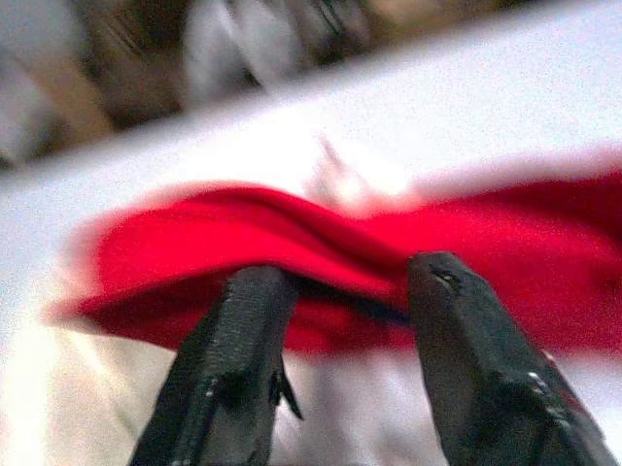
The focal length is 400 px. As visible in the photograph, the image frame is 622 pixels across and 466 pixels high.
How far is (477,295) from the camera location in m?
0.073

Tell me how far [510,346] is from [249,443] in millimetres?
46

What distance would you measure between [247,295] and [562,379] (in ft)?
0.178

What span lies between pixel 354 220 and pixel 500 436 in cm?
6.2

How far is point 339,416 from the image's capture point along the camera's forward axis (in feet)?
0.493

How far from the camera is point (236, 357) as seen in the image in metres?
0.062

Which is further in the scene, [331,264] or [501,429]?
[331,264]

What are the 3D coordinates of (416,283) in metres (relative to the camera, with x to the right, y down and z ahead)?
(0.023, 0.011, 0.090)

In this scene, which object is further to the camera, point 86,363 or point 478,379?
point 86,363

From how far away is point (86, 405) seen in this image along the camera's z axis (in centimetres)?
19.6

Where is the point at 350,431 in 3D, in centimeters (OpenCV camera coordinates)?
(1.3, 7.3, 14.7)

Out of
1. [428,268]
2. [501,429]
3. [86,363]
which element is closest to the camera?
[501,429]

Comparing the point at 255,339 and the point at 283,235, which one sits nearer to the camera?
the point at 255,339

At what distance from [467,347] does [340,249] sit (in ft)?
0.164

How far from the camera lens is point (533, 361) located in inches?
2.45

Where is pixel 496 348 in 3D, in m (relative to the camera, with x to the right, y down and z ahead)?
(0.029, 0.018, 0.063)

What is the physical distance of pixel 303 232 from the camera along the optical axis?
110mm

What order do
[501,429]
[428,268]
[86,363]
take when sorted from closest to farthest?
1. [501,429]
2. [428,268]
3. [86,363]

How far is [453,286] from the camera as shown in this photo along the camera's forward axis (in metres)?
0.077

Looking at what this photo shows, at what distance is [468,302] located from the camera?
0.234 ft

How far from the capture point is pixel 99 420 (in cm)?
18.9

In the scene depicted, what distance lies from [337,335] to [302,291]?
0.098 ft

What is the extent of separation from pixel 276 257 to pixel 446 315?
3.9 cm
